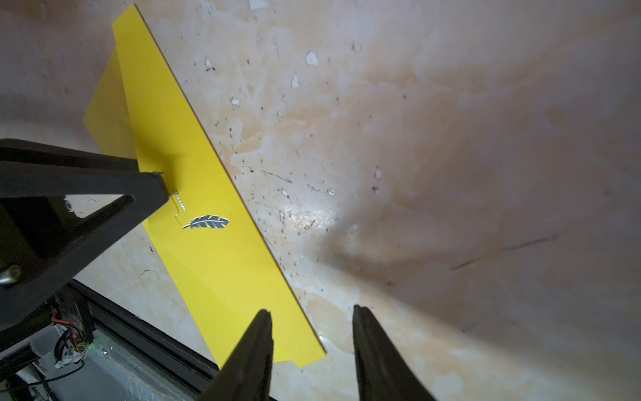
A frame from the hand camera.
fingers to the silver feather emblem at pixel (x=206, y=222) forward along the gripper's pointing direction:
6.1 cm.
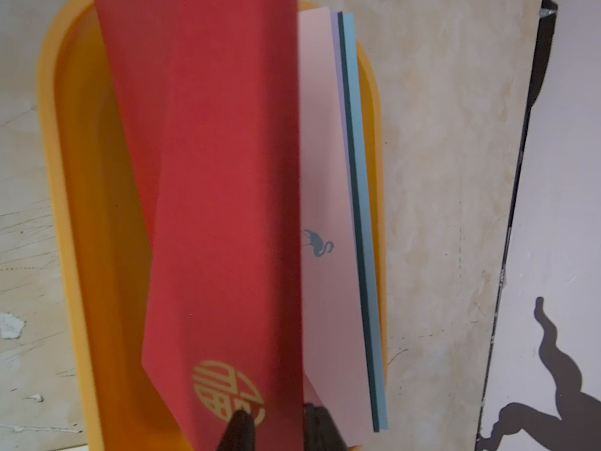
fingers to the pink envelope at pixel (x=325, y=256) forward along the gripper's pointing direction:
9.1 cm.
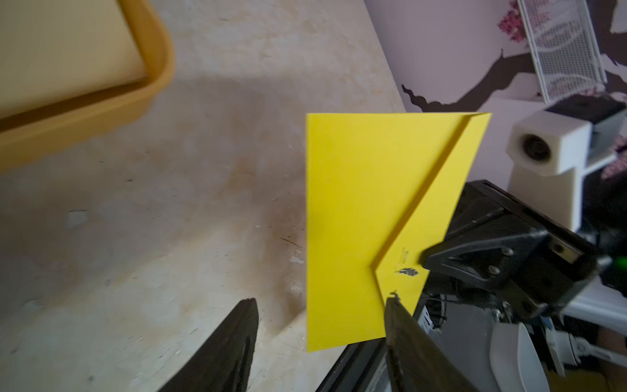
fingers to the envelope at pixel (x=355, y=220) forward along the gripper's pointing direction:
5.7 cm.
